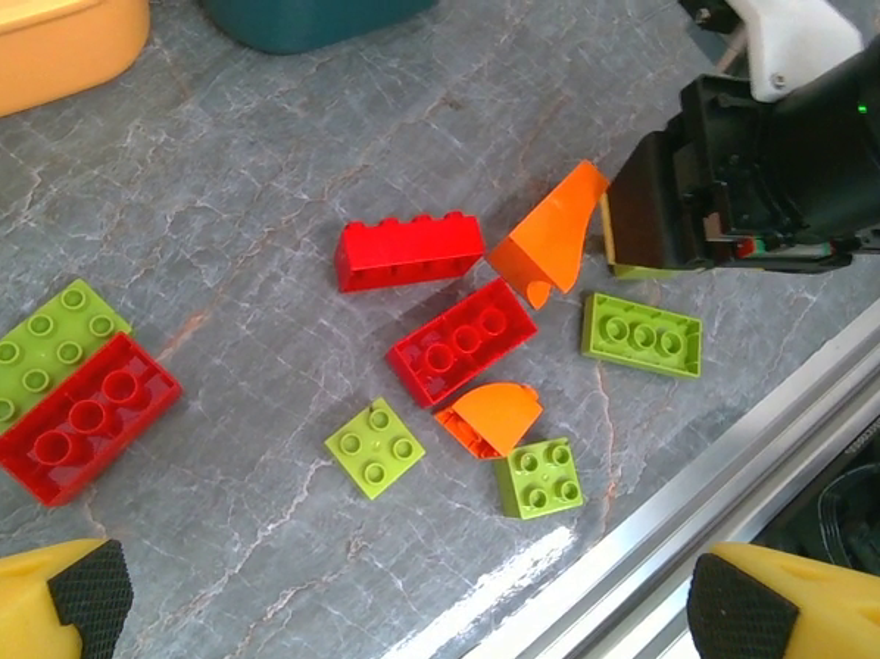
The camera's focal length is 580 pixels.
Where the small red plastic brick near column 66, row 440 currently is, that's where the green square brick near column 537, row 481 should go; what's the move in the camera's left/right, up/down and forward/back directions?
(A) right 18.8 cm, then down 2.4 cm, then back 4.0 cm
(B) left 18.8 cm, then down 2.4 cm, then back 4.0 cm
(C) right 18.8 cm, then up 2.4 cm, then back 4.0 cm
(D) left 18.8 cm, then up 2.4 cm, then back 4.0 cm
D
To get to the small green brick near column 15, row 374, does the green square brick near column 537, row 481 need to travel up or down in the frame?
(A) down
(B) up
B
From the gripper, is the small green brick near column 15, row 374 toward the right or left edge of the image?
(A) right
(B) left
B
fingertips short of the small green brick near column 15, row 374 after moving the gripper 20 cm forward?
(A) No
(B) Yes
A
